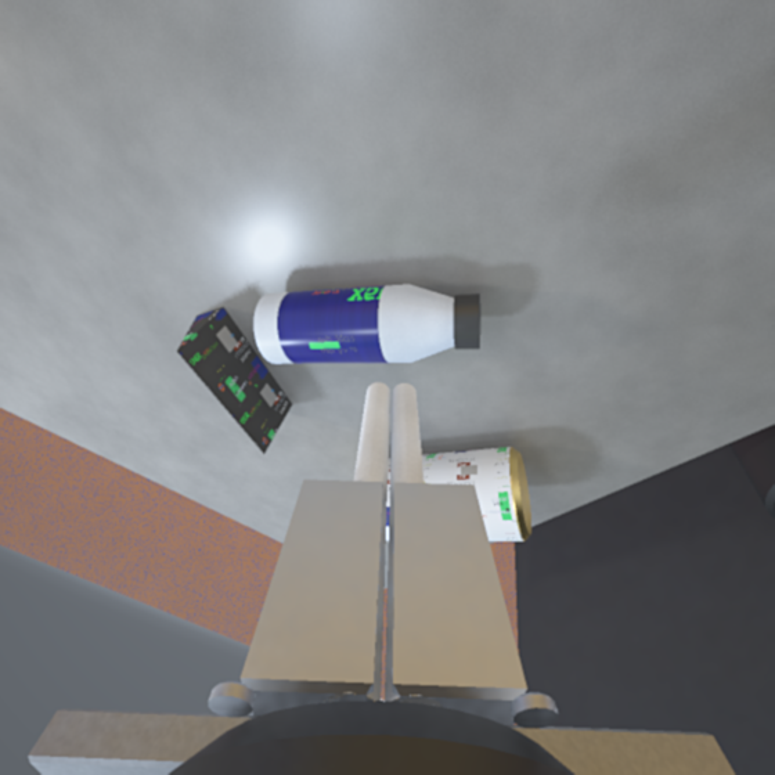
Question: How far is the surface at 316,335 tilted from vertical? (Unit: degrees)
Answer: 71 deg

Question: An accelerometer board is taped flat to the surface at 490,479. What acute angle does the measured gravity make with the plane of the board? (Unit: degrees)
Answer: 19 deg

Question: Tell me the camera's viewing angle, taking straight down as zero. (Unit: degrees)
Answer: 43 deg

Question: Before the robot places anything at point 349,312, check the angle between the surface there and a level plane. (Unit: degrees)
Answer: 51 deg

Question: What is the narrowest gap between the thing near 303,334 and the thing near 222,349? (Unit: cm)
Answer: 4.1 centimetres

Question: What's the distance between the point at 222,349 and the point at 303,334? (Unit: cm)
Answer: 8.0 centimetres

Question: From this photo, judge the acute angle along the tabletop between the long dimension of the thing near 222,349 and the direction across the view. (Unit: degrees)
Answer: 68 deg

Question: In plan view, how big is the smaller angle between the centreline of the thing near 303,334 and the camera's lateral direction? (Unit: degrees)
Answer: 10 deg

